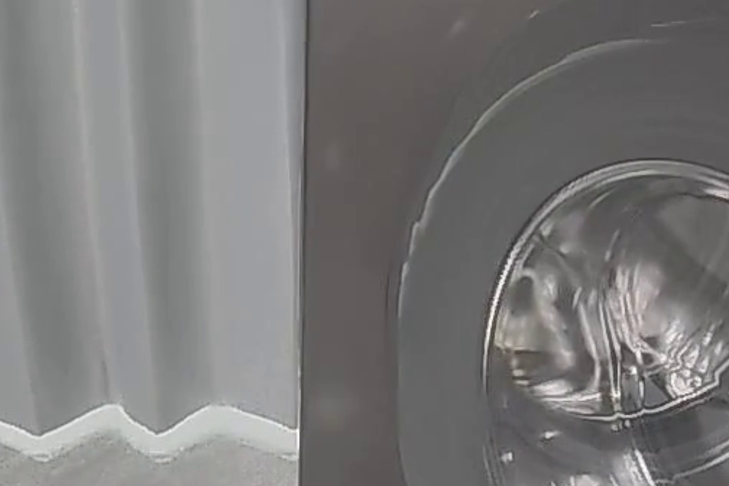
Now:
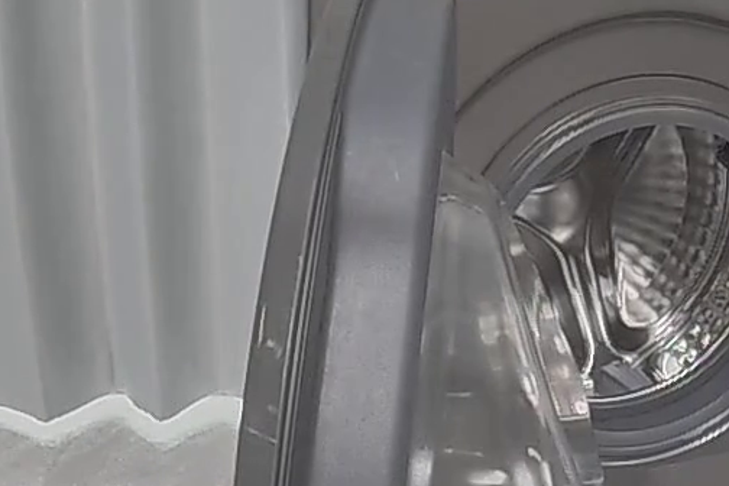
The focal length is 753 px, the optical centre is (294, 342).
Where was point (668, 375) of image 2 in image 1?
[679, 393]
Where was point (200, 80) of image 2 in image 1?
[195, 83]
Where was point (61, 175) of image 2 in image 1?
[53, 182]
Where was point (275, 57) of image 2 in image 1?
[273, 59]
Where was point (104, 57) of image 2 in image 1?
[97, 59]
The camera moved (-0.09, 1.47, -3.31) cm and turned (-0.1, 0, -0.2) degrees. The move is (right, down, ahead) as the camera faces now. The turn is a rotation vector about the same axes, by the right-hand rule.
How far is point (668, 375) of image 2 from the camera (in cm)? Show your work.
Same point in image 1: (679, 393)
Lens distortion: too large to triangulate
Estimated depth ≈ 71.6 cm
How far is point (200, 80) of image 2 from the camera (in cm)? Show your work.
Same point in image 1: (195, 83)
Lens distortion: too large to triangulate
Estimated depth ≈ 108.5 cm
